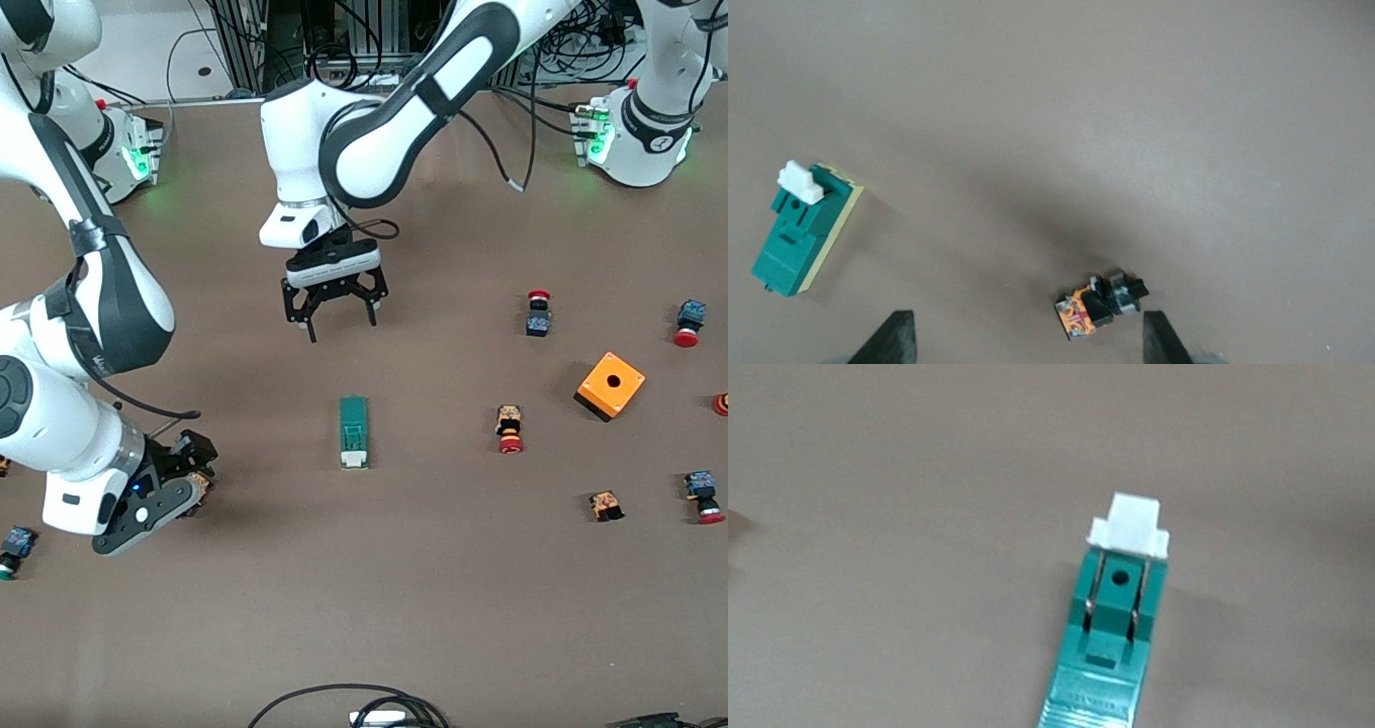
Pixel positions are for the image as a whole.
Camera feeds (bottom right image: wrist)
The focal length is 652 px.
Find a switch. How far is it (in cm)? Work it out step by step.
Pixel: (1104, 641)
Edge pixels: (1064, 630), (1148, 651)
Size in pixels = √((1148 − 1064)² + (651 − 630)²) = 87 px
Actual size ≈ 4.3 cm
Depth = focal length × actual size / size in pixels = 652 × 4.3 / 87 = 32.2 cm
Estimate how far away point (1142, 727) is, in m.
0.33
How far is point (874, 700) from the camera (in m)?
0.33
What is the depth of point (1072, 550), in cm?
37.6
